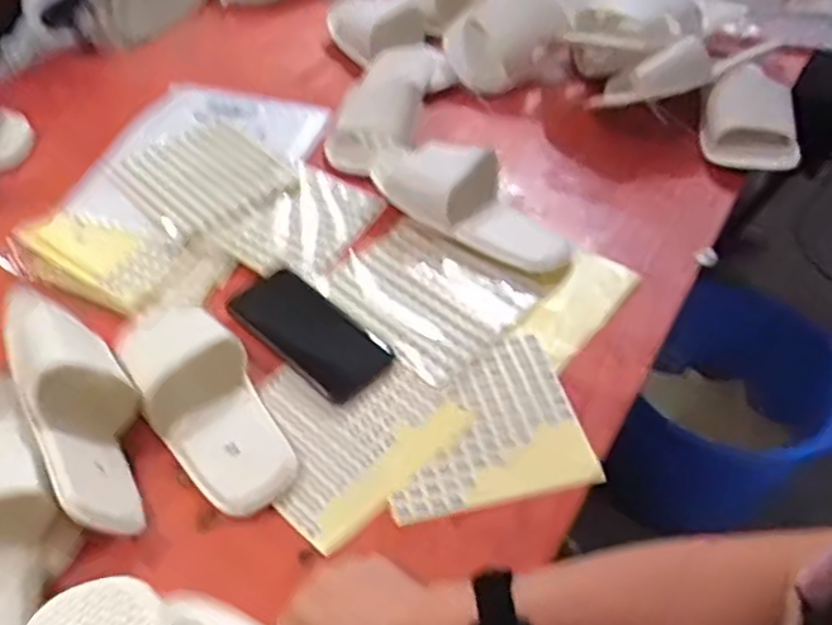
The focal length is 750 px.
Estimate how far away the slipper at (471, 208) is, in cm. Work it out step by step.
Opposite edges: (380, 157), (573, 255)
Physical span across the line of sight ~ 21.9 cm
Span in the image = sqrt((573 - 380)**2 + (255 - 157)**2) = 216 px
Depth = focal length * physical span / span in the image = 750 * 21.9 / 216 = 76.0 cm
